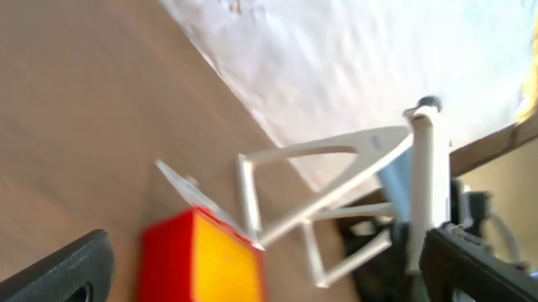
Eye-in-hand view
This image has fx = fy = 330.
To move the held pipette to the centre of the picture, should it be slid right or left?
left

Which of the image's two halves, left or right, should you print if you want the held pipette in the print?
right

